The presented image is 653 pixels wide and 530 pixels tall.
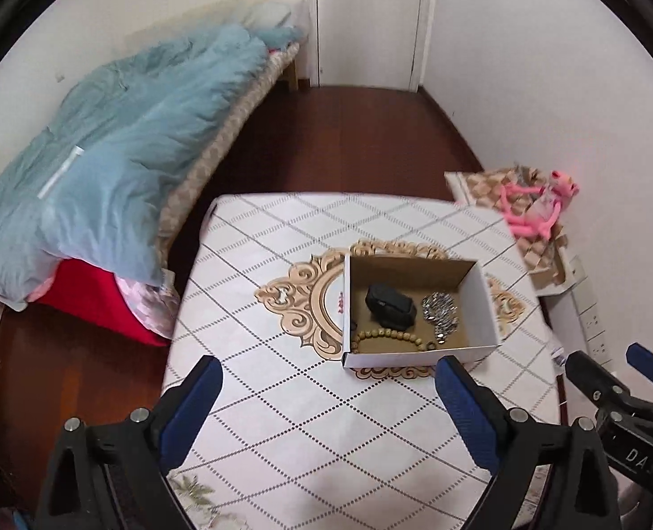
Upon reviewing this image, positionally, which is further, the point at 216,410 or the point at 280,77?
the point at 280,77

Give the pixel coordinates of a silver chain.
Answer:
[439,311]

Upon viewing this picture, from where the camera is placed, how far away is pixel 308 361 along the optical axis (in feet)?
1.054

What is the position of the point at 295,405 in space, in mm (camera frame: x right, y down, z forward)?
(-37, 164, 289)

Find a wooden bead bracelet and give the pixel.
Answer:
(386, 338)

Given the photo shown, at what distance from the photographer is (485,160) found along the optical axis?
1.162 meters

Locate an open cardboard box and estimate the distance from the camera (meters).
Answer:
(487, 311), 0.287 meters

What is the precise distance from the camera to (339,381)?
306mm

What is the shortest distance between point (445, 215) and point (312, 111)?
1.561 m

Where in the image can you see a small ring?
[431,346]

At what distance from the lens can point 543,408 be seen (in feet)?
0.854

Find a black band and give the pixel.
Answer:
[389,306]

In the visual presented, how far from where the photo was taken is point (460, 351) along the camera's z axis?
10.34 inches

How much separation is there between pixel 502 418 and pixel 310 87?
2.496 meters

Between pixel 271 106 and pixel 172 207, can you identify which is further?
pixel 271 106

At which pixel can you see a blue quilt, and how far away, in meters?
(115, 164), 0.342 meters

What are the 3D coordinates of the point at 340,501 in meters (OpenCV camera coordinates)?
(0.015, 0.263, 0.221)

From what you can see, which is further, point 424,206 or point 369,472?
point 424,206

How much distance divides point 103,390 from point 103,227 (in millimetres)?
742

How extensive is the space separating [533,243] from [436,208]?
54.8 cm

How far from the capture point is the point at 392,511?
0.210 m

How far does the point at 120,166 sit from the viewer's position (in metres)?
0.345

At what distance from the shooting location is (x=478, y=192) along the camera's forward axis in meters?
0.828
